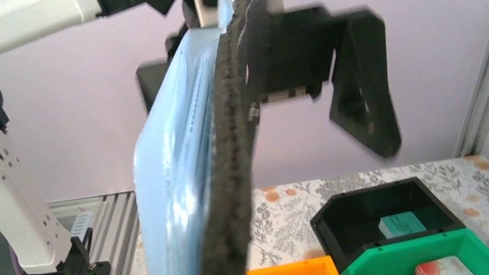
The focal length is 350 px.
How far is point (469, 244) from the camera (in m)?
0.468
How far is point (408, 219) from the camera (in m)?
0.581
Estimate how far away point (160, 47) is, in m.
0.612
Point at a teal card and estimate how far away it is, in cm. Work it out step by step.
Pixel: (401, 225)
Edge pixels: (379, 229), (419, 220)
Size in pixels = sqrt((419 - 379)^2 + (229 - 220)^2) = 41 px
Actual size: about 6.5 cm
Distance from the camera = focal length * actual size / size in pixels = 350 * 6.5 / 41 = 55.5 cm
